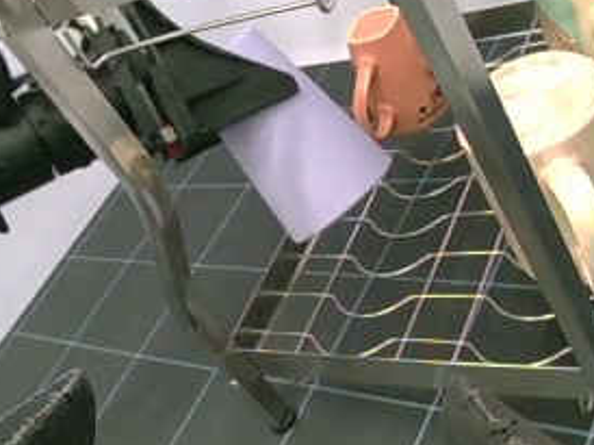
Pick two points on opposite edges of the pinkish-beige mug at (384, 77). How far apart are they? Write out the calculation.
Real span ~ 10.0 cm
Endpoints: (355, 20), (412, 132)
Span in pixels = sqrt((412 - 355)**2 + (132 - 20)**2) = 126 px
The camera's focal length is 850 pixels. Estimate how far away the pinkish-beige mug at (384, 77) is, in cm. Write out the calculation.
Depth = focal length * real span / span in pixels = 850 * 10.0 / 126 = 67.5 cm
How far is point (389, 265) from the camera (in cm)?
68.3
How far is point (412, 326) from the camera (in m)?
0.625
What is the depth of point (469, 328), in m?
0.593
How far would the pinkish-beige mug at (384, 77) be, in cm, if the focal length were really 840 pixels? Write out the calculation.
Depth = focal length * real span / span in pixels = 840 * 10.0 / 126 = 66.7 cm
